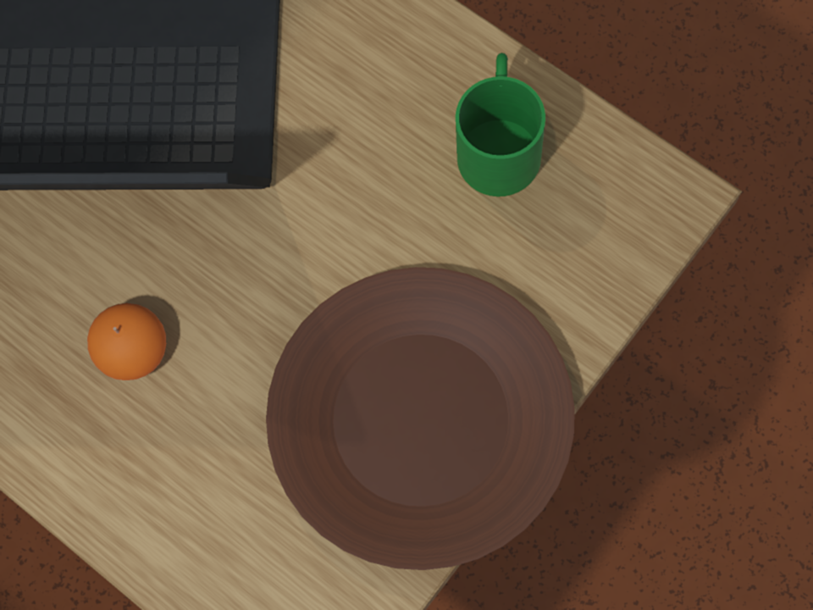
[INFO] point (475, 368) depth from viewpoint: 1140 millimetres
[INFO] the plate at (420, 418) → the mug at (499, 130) length: 265 millimetres
[INFO] the mug at (499, 130) z-depth: 1201 millimetres
[INFO] the plate at (420, 418) z-depth: 1130 millimetres
[INFO] straight-line distance point (251, 7) to the laptop at (137, 94): 130 millimetres
[INFO] the laptop at (137, 94) depth (from camera): 1219 millimetres
[INFO] point (550, 513)-point (290, 558) closer to camera: Point (290, 558)
